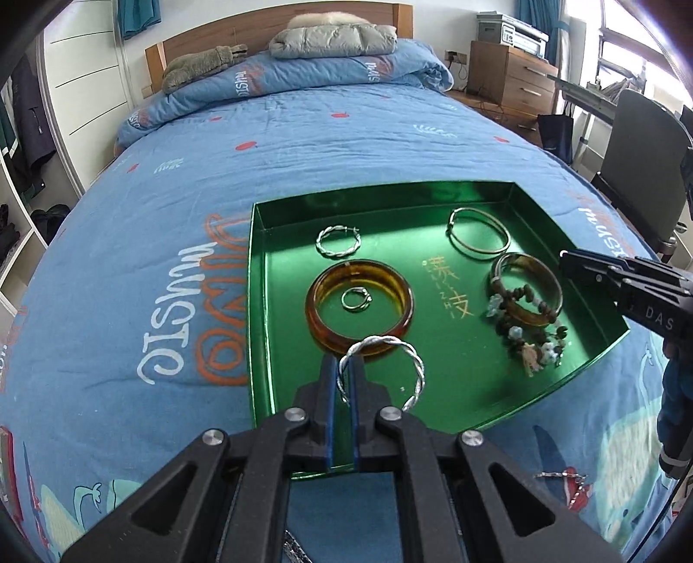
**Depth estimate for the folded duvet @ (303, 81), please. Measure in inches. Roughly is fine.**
32 inches.

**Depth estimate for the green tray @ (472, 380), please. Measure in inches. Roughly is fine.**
6 inches.

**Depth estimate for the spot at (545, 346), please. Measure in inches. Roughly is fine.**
6 inches.

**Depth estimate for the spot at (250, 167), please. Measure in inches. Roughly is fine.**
14 inches.

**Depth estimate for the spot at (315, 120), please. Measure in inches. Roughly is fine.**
20 inches.

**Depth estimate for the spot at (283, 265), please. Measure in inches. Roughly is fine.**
9 inches.

